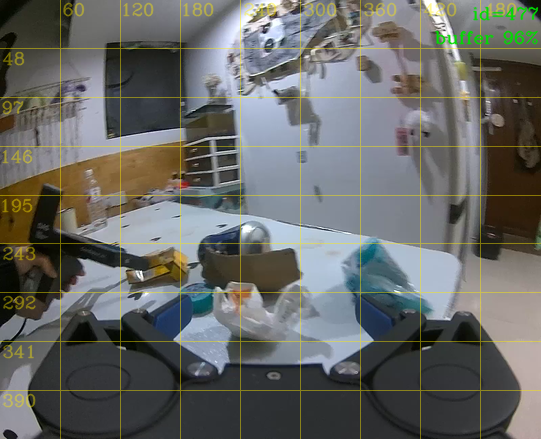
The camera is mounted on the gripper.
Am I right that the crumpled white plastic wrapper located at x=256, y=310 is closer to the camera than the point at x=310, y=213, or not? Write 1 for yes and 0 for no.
1
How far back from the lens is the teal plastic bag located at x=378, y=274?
About 22.1 cm.
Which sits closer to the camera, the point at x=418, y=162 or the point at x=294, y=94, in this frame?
The point at x=418, y=162.
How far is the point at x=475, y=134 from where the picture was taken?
About 171.0 cm.
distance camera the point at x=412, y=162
About 78.7 cm.
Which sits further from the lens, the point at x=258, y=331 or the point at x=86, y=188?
The point at x=86, y=188.
